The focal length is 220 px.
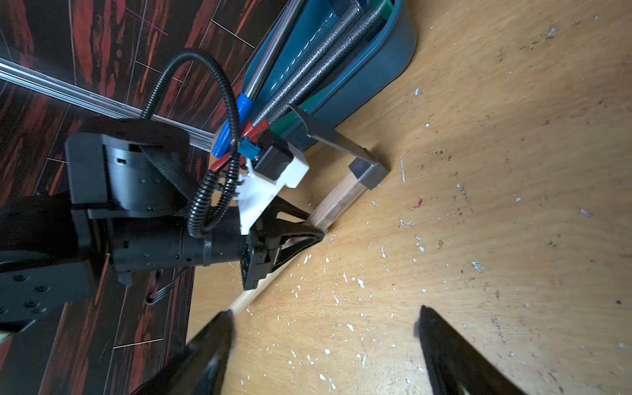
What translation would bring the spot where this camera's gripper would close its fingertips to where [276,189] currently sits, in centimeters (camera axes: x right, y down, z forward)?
(-4.1, -5.6, 11.3)

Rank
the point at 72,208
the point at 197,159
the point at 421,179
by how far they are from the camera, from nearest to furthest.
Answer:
the point at 72,208 → the point at 421,179 → the point at 197,159

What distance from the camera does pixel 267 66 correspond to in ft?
1.16

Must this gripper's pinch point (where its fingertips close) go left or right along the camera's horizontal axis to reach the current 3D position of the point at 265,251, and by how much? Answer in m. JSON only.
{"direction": "left", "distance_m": 0.054}

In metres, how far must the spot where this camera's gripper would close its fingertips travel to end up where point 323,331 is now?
0.22

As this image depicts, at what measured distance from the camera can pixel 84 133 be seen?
14.7 cm

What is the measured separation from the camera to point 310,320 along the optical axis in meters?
0.31

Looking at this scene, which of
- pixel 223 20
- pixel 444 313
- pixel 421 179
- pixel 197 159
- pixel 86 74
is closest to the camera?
pixel 444 313

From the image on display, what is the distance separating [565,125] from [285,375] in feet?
1.34

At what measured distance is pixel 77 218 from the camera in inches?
6.26

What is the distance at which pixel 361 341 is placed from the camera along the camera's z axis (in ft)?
0.81

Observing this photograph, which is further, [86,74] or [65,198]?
[86,74]

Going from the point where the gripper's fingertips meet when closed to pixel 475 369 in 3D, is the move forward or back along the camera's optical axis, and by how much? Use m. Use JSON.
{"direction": "back", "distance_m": 0.031}

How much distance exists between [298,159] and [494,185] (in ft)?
0.56

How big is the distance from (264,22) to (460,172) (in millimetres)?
547

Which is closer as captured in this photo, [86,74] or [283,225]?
[283,225]

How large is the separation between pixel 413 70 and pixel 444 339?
27.7 cm

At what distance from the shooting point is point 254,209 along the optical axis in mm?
212

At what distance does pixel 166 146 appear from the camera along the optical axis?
0.555 ft

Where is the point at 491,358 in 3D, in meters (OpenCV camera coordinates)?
(0.130, 0.115, 0.168)

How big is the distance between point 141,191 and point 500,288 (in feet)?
0.94

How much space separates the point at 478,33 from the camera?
22.2cm

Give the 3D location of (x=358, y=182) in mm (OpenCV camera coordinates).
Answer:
(46, -15, 267)

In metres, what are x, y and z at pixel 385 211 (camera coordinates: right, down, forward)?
(0.076, 0.017, 0.257)

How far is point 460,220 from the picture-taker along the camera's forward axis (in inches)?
7.91

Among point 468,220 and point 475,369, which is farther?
point 468,220

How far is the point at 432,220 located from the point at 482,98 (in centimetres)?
11.6
